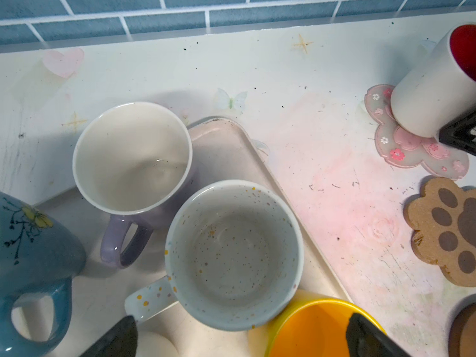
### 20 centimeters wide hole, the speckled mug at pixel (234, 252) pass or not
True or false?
True

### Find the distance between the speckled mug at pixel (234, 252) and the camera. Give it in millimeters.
Approximately 227 millimeters

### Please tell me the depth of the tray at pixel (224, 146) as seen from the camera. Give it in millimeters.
Approximately 265 millimeters

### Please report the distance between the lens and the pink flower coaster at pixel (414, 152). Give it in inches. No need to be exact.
Approximately 11 inches

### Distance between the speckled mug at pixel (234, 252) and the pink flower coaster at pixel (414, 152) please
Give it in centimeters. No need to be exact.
Approximately 26 centimeters

